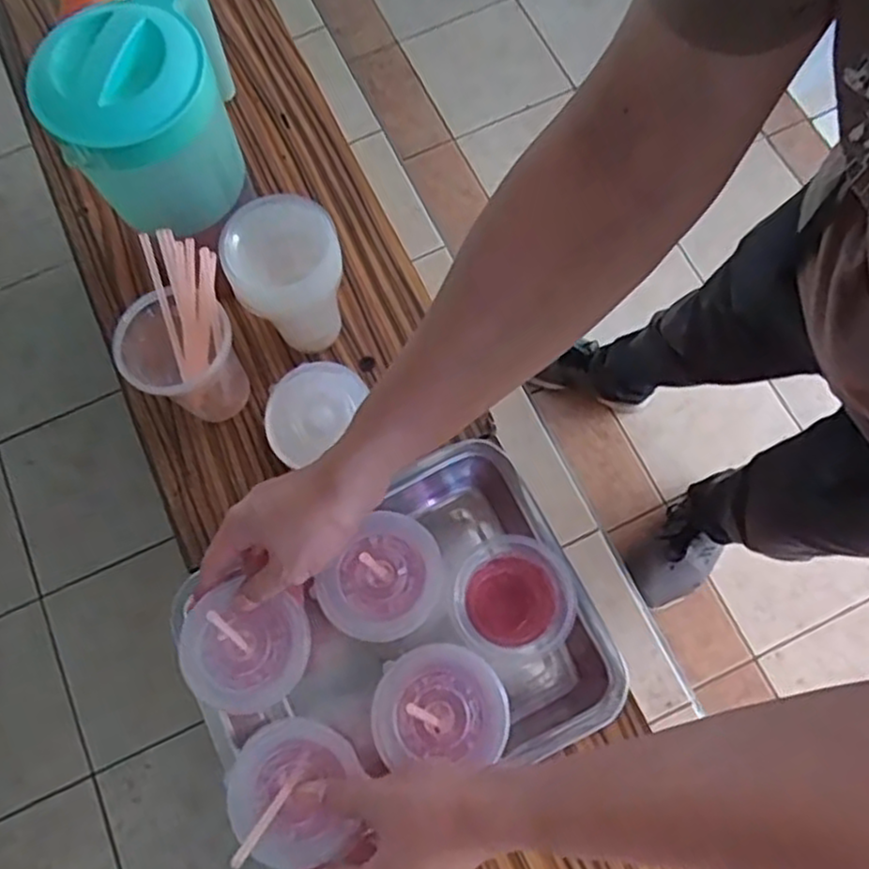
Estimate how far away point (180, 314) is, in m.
0.546
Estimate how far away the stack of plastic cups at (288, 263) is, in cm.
62.1
